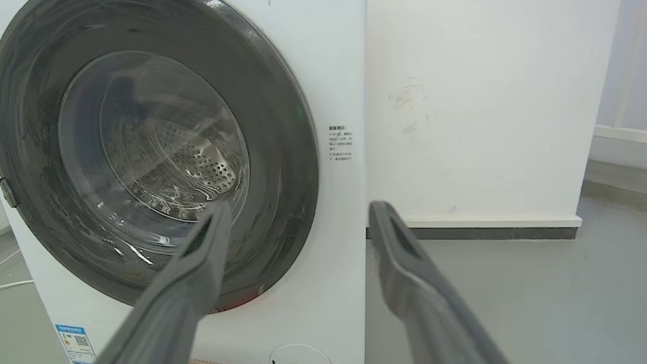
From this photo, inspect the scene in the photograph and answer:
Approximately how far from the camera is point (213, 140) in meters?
0.509

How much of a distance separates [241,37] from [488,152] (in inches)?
35.10

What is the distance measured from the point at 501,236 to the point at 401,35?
695mm

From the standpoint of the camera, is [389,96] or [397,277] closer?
[397,277]

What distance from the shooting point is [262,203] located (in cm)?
47.0

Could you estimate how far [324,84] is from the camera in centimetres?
43.3

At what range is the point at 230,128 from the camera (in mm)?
492

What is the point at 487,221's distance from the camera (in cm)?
113.1

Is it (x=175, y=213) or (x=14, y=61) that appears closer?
(x=14, y=61)

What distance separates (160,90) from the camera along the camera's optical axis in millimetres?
482

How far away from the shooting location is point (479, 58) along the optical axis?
974 mm

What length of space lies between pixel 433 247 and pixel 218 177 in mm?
802

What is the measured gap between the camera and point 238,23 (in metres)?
0.375

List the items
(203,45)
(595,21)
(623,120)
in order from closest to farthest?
(203,45), (595,21), (623,120)

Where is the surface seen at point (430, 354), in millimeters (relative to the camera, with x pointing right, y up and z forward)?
(21, -34, 69)

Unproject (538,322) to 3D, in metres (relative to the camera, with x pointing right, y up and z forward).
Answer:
(0.493, -0.322, 0.825)

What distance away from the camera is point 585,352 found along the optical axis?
0.742 meters

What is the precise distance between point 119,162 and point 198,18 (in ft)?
0.997

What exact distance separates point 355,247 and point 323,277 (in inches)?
2.86

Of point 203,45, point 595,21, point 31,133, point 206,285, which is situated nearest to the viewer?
point 206,285

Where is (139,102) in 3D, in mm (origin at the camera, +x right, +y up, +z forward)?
(-276, 120, 503)

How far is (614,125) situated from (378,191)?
0.986m
